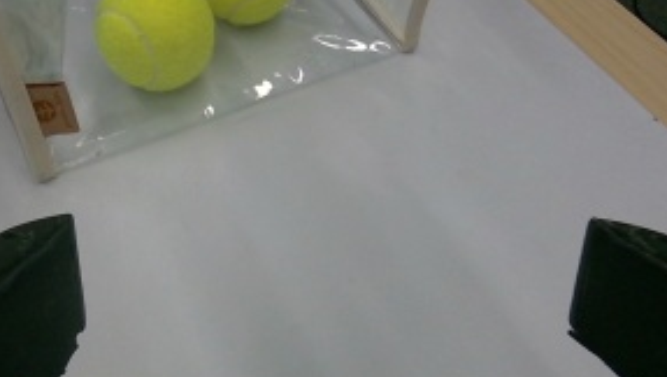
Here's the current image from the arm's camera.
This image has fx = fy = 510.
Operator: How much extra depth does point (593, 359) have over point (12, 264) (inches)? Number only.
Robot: 7.6
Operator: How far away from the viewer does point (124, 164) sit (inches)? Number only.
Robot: 10.8
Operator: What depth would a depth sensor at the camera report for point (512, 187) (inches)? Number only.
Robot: 12.0
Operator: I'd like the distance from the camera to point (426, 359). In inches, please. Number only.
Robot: 9.7
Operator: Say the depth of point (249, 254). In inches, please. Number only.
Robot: 10.2
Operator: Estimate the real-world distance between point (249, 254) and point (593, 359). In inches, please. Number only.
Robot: 7.0
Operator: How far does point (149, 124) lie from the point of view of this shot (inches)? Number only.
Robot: 11.4
